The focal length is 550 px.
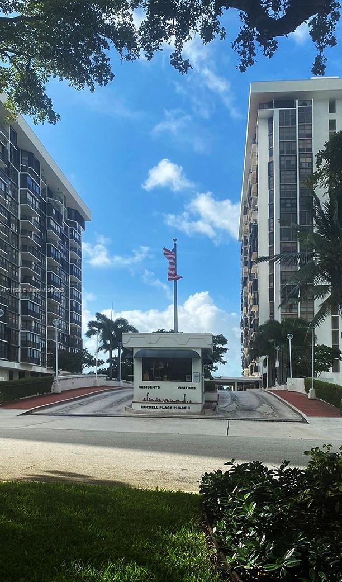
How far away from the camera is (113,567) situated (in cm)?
374

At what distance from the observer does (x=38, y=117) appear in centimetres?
882

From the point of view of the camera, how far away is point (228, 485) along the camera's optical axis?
527 cm

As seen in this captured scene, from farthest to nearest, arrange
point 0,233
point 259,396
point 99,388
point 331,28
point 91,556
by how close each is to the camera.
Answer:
point 0,233 → point 99,388 → point 259,396 → point 331,28 → point 91,556

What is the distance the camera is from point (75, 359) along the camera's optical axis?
77.1 m

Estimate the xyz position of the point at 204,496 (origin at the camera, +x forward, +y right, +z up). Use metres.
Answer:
(5.47, 0.34, -2.04)

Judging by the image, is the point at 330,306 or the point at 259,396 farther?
the point at 259,396

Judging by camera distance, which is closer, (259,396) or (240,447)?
(240,447)

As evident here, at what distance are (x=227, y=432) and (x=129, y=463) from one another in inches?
345

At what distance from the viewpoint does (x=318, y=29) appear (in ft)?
21.0

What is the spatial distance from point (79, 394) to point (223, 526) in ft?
121

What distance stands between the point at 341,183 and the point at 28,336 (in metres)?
57.5

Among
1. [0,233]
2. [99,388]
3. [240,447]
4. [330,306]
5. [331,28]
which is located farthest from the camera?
[0,233]

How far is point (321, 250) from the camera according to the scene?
25.0 m

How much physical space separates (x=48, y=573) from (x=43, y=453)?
876cm

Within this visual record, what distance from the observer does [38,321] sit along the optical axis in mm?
73000

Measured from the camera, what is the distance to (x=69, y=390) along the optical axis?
4509 cm

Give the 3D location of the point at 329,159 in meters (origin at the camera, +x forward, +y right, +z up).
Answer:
(16.59, 4.78, 3.96)

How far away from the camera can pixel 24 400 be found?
1345 inches

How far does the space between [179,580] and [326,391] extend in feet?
105

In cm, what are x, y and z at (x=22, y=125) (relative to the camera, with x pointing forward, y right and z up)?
(6222, -1679, 1872)

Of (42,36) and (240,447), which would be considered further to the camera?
(240,447)

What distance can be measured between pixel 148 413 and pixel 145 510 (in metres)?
23.3
